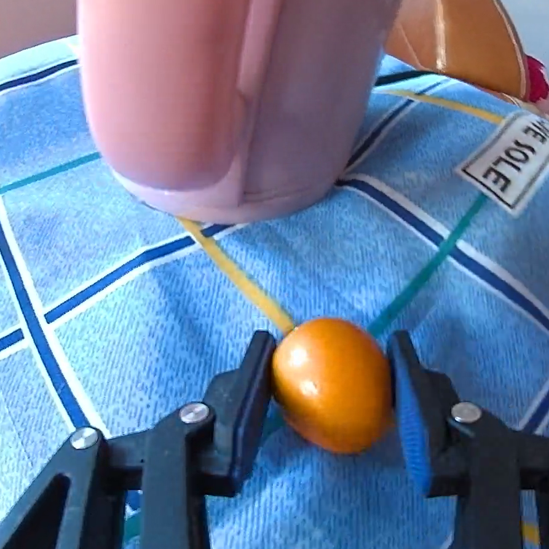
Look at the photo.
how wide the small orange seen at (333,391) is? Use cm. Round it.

3

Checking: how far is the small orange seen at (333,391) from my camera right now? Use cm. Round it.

9

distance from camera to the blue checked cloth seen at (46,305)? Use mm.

94

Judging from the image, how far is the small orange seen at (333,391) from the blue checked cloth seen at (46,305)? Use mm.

93

